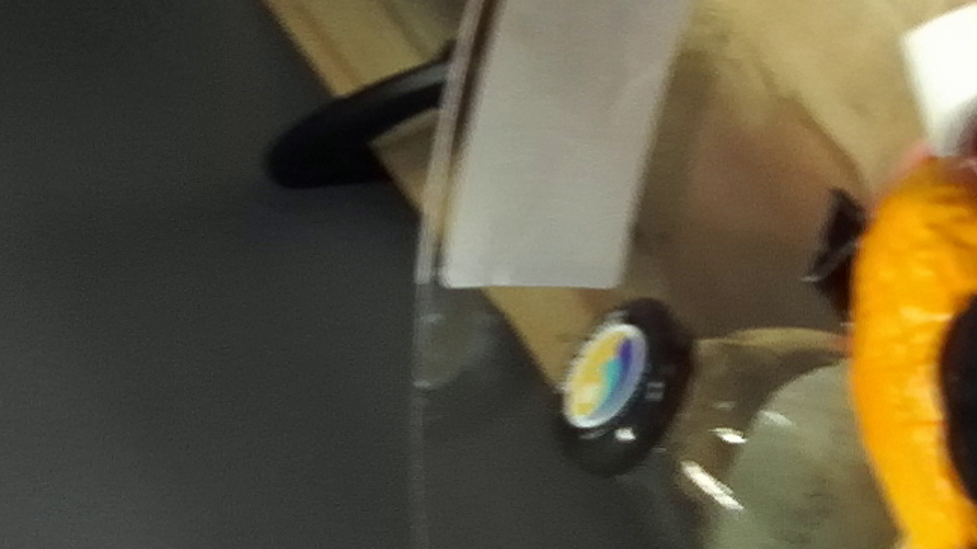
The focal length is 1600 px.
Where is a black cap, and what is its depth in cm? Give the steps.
Location: (623, 385)
Edges: (583, 465), (663, 305)
Apparent span = √((663 - 583)² + (465 - 305)²) = 179 px
Actual span ≈ 4.0 cm
Distance from the camera = focal length · actual span / apparent span = 1600 · 4.0 / 179 = 35.8 cm
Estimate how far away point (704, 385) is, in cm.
35.8
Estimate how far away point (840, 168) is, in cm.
52.7
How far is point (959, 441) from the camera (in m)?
0.142
